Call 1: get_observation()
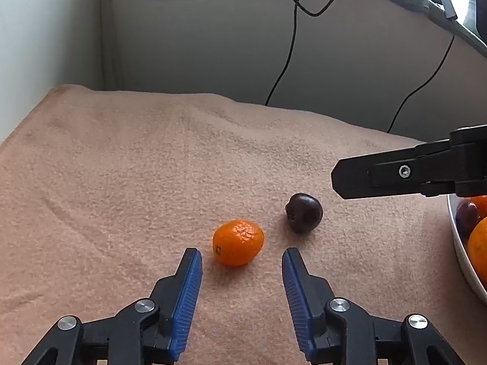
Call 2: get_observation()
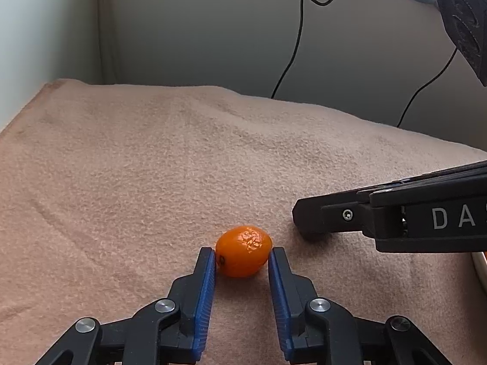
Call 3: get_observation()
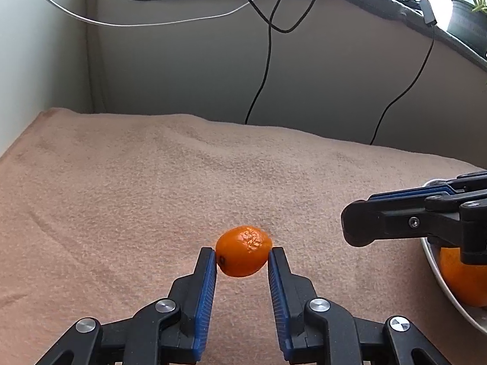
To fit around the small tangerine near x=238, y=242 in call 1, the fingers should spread 28mm.
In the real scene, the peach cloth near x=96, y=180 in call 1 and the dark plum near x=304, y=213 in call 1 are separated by 135mm, point to point.
